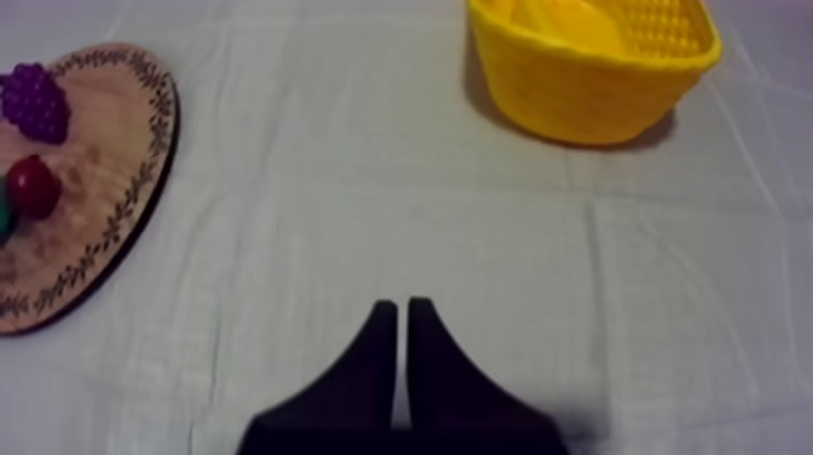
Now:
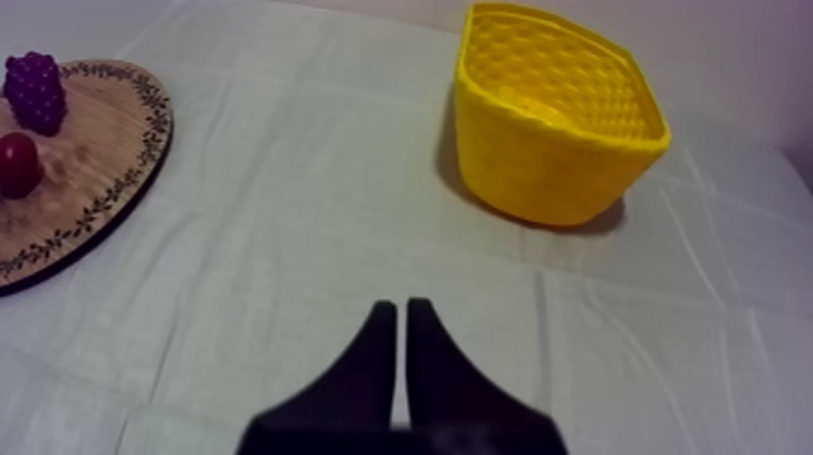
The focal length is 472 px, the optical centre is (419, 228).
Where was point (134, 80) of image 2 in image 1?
[130, 61]
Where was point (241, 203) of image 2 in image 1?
[264, 174]
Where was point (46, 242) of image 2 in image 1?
[80, 261]
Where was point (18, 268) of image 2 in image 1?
[59, 294]
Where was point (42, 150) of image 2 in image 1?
[55, 161]
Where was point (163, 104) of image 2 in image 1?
[164, 82]
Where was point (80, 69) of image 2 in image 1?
[74, 62]
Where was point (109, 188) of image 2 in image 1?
[127, 189]
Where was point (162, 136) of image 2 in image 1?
[169, 118]
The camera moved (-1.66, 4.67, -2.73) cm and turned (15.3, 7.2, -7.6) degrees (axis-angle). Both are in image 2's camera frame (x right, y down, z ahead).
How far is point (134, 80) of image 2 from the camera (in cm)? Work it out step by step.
Match in image 1: (130, 61)
Lens distortion: too large to triangulate
Depth ≈ 39.0 cm
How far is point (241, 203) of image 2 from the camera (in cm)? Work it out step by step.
Match in image 1: (264, 174)
Lens distortion: too large to triangulate
Depth ≈ 33.4 cm
